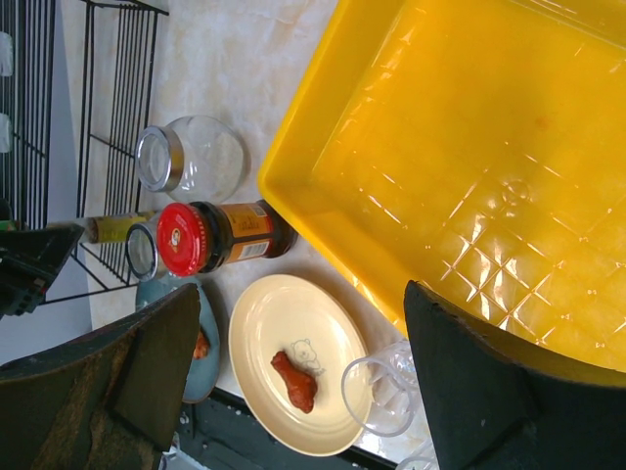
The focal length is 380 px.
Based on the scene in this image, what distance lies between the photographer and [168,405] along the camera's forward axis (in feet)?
0.373

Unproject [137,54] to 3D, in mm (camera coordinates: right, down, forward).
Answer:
(-266, -278, 575)

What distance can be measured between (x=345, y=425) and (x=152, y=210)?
1.396 feet

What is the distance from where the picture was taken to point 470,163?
307mm

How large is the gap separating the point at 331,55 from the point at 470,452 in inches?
11.89

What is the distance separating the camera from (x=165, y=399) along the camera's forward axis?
0.364 ft

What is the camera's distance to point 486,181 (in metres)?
0.301

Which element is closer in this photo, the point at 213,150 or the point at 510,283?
the point at 510,283

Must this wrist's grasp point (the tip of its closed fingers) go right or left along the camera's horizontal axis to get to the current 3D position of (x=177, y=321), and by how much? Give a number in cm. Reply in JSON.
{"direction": "left", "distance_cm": 3.9}

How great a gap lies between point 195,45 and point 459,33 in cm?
34.8

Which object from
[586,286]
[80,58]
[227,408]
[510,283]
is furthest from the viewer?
[80,58]

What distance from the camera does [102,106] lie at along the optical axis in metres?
0.658

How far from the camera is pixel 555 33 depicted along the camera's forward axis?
263 millimetres

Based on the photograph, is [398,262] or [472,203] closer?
[472,203]

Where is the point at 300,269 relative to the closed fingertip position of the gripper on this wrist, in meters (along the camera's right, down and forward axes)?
(-0.010, 0.015, 0.280)

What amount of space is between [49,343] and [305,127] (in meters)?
0.759

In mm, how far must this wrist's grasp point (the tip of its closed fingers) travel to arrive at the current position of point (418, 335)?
46

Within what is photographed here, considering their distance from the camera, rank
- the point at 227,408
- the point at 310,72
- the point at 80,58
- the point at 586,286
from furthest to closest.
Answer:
the point at 80,58 > the point at 227,408 > the point at 310,72 > the point at 586,286

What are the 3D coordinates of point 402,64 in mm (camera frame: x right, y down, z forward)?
(78, -152, 332)

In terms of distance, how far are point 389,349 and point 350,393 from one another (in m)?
0.075

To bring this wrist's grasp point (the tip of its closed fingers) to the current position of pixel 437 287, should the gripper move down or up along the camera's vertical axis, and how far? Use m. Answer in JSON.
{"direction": "down", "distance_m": 0.023}

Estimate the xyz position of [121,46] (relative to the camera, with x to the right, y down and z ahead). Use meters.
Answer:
(-0.303, -0.304, 0.602)

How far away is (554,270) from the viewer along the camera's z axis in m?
0.279

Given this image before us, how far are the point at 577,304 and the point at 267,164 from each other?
274 mm

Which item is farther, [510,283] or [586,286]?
[510,283]

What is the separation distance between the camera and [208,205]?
0.346 meters

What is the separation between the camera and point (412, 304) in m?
0.138
